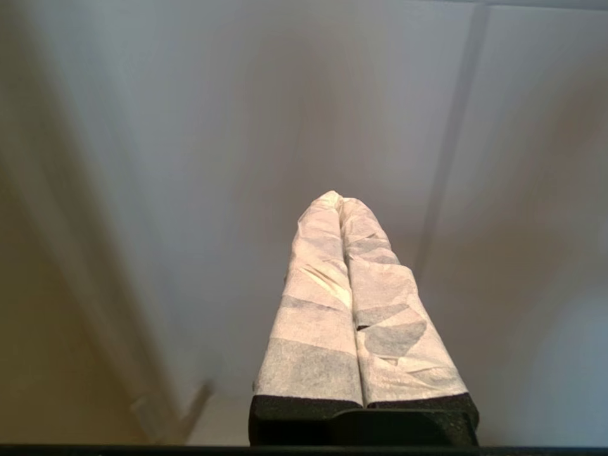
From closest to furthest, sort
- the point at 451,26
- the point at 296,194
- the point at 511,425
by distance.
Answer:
the point at 451,26, the point at 296,194, the point at 511,425

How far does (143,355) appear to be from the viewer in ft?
2.86

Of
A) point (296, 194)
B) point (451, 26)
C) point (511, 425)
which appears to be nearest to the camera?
point (451, 26)

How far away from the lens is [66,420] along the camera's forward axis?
679mm

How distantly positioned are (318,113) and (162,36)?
214mm

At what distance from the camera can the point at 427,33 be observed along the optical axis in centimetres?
45.0

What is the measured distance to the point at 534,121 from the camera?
0.51m

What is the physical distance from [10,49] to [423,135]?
0.48 meters

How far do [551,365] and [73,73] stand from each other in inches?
36.94

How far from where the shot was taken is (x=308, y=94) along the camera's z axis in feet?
1.71

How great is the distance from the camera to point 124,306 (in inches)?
30.35

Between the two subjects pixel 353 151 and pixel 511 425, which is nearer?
pixel 353 151

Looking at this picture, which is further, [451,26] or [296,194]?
[296,194]

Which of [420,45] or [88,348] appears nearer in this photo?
[420,45]

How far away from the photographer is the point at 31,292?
563 mm

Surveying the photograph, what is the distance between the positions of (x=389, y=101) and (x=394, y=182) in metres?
0.12

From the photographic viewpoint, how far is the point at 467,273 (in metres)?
0.69

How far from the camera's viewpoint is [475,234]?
64.3cm

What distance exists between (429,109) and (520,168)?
0.16m

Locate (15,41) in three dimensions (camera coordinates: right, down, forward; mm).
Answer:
(-319, -206, 459)

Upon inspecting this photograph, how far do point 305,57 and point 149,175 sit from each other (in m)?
0.29

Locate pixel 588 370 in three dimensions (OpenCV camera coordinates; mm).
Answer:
(539, 271, 784)

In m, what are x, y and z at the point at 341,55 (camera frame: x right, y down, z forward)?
(0.042, -0.201, 0.485)
